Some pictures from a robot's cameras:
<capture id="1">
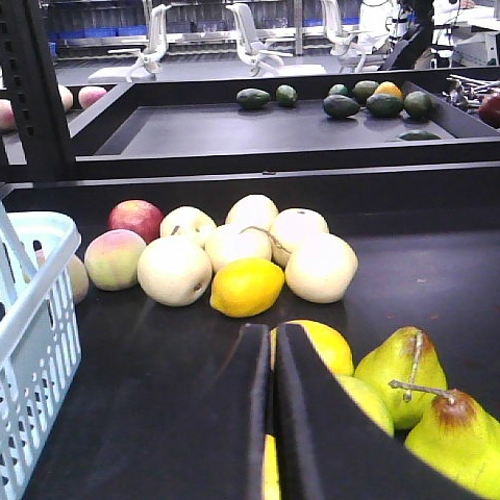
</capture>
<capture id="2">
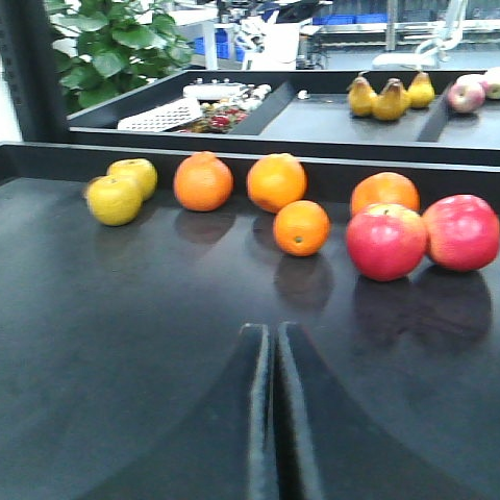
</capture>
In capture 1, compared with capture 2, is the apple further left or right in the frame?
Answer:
Left
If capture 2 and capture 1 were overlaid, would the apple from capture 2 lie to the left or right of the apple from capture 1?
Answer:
Right
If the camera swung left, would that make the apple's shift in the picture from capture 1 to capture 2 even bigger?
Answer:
Yes
